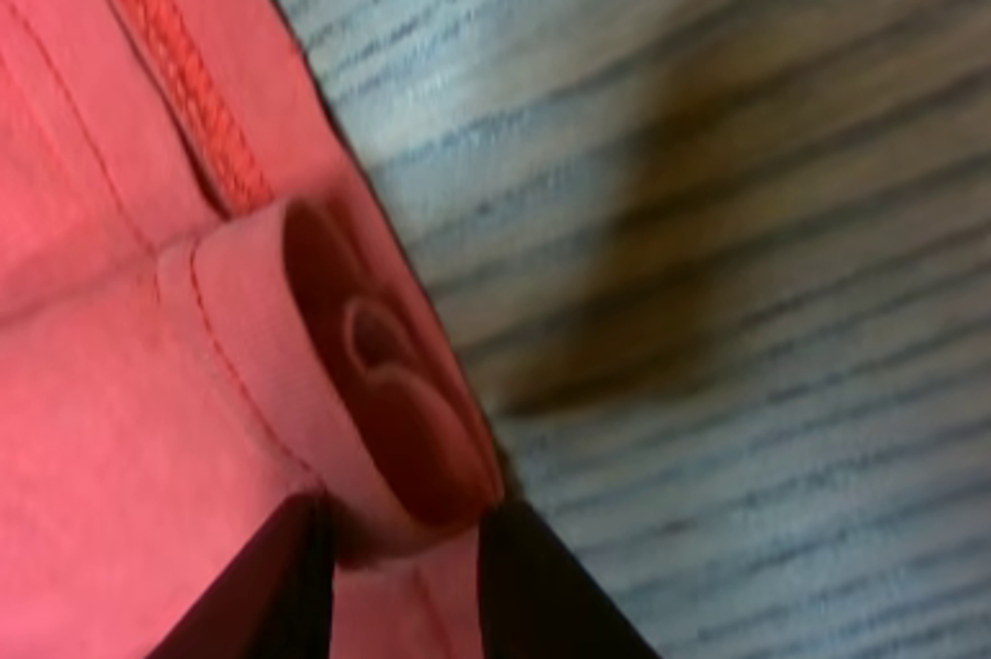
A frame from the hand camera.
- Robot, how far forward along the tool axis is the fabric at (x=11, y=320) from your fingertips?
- Roughly 35mm.
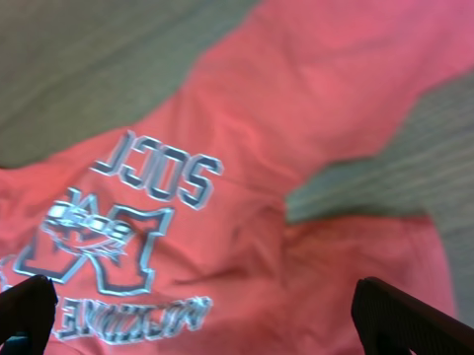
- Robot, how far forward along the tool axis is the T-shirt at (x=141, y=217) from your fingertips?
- Roughly 199mm.
